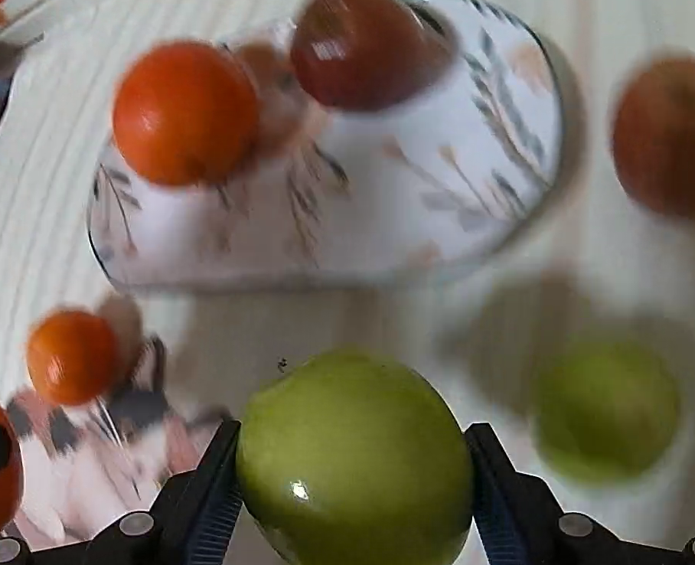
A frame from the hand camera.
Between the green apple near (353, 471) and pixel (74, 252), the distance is 12.6 inches.
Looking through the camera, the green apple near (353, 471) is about 3.4 inches away.
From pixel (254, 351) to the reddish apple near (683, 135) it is 8.4 inches.
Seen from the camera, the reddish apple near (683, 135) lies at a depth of 5.0 inches.
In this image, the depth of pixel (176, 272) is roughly 9.6 inches.
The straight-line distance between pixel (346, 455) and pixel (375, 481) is 0.3 inches.
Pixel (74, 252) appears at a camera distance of 12.6 inches.
